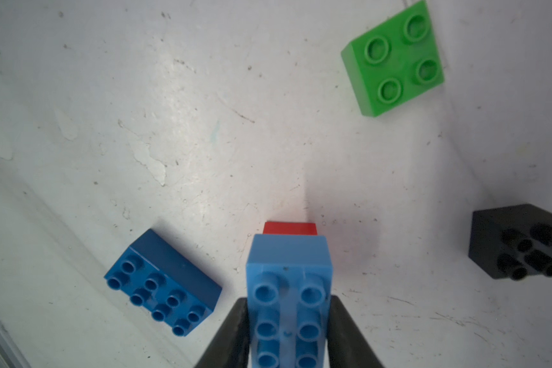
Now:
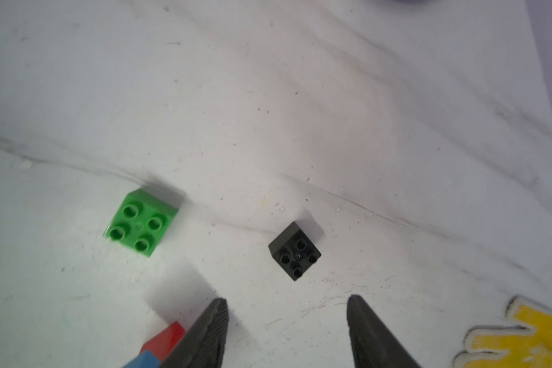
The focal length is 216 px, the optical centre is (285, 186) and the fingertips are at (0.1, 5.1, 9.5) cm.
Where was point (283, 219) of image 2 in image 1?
[521, 190]
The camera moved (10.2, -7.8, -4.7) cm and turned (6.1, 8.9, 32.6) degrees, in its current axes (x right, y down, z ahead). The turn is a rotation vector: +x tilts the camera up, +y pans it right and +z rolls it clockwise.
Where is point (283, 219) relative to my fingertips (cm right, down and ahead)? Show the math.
Match in image 1: (521, 190)
Lens distortion: small
Without the rotation = (521, 190) rotated by (-6.1, -8.9, -32.6) degrees = (433, 109)
Shift in x = 433 - 283 = 150 px
Pixels from centre = 433 - 285 = 148 px
Depth = (focal length * move right - pixels from centre * move ahead) / shift = (216 * 10.2 - 148 * (-4.7)) / 150 = (2203.2 - (-695.6)) / 150 = 2898.8 / 150 = 19.3 cm
Right of the camera ≈ -0.2 cm
Down from the camera ≈ 2.7 cm
Offset = (right, down, depth) - fingertips = (-0.2, 2.7, 19.3) - (0.1, 5.1, 9.5) = (-0.3, -2.4, 9.8) cm
Between the fingers? no
